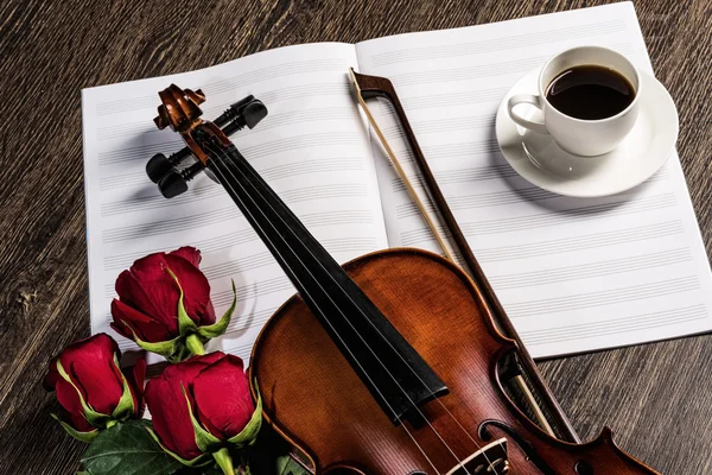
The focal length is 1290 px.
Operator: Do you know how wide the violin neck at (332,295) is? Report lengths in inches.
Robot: Around 1.4 inches
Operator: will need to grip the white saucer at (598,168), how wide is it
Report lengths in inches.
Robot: Around 5.7 inches
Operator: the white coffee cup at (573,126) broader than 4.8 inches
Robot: Nope
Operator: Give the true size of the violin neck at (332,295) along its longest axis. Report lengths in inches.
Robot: Around 9.5 inches
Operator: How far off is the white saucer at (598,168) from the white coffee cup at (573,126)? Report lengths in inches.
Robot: Around 2.4 inches
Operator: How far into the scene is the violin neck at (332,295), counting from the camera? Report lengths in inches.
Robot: Around 38.3 inches
